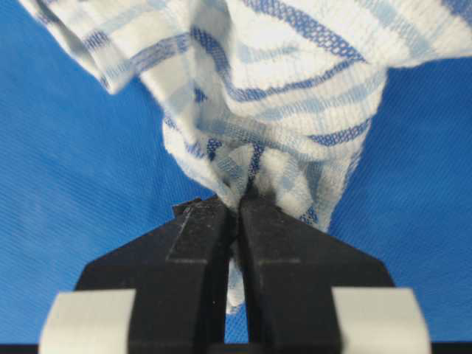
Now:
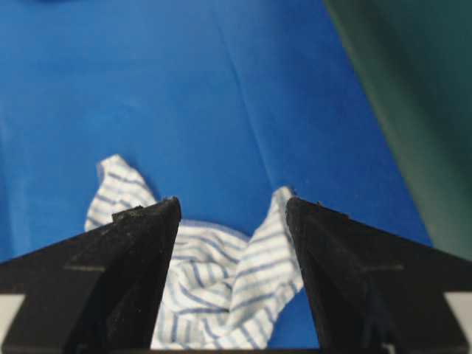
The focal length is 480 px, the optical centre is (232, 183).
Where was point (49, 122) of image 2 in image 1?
out of view
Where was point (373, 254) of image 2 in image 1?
on the gripper
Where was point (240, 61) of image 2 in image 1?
out of view
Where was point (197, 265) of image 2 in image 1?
out of view
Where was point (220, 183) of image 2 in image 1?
out of view
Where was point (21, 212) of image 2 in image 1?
out of view
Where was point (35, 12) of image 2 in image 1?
out of view
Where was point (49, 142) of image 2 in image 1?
out of view
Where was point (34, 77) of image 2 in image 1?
out of view
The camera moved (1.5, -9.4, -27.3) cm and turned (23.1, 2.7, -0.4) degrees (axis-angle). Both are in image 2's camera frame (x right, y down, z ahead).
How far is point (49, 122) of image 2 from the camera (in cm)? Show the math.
Match in image 1: out of view, so can't triangulate
Estimated depth ≈ 53.0 cm
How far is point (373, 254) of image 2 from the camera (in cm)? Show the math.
Match in image 1: it moves with the camera, so can't triangulate
Estimated depth ≈ 9.3 cm
